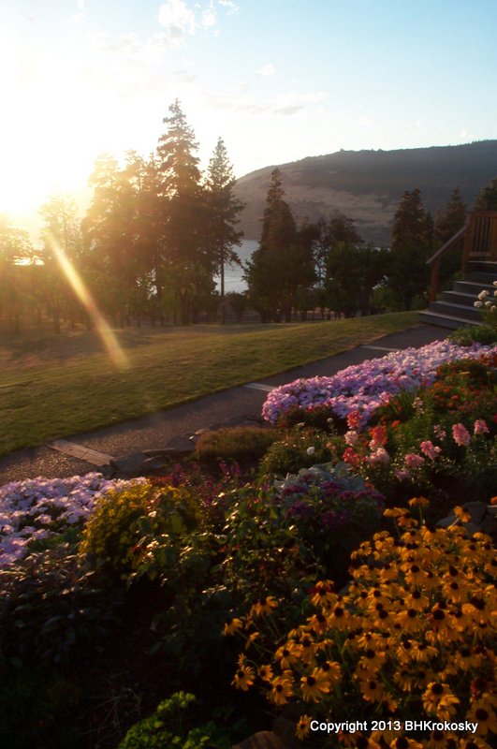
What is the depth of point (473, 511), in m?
4.121
